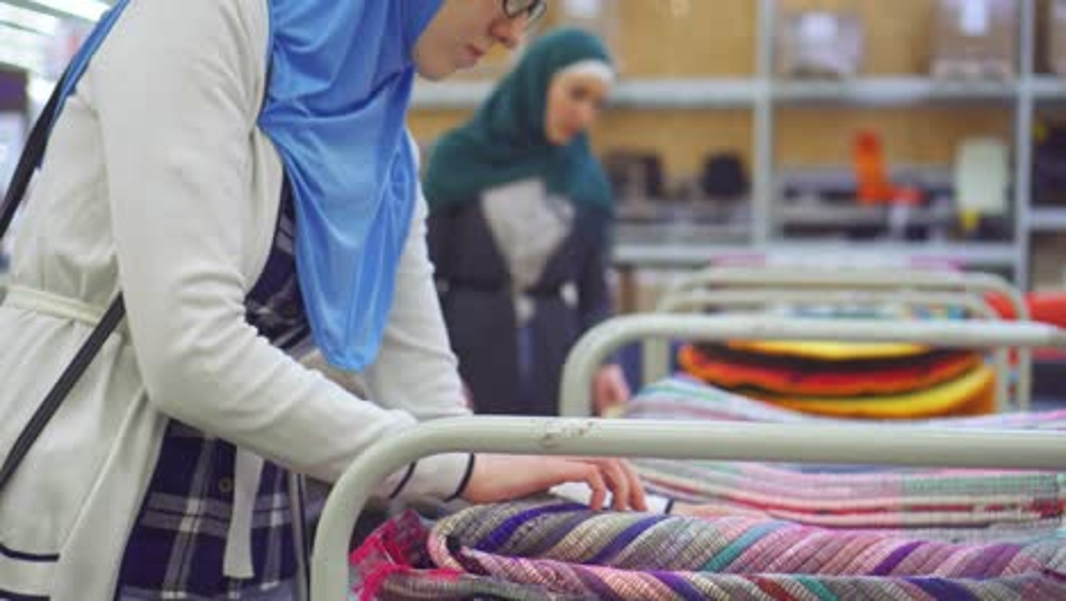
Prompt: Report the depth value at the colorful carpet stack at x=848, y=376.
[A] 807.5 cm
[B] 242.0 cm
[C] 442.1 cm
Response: C

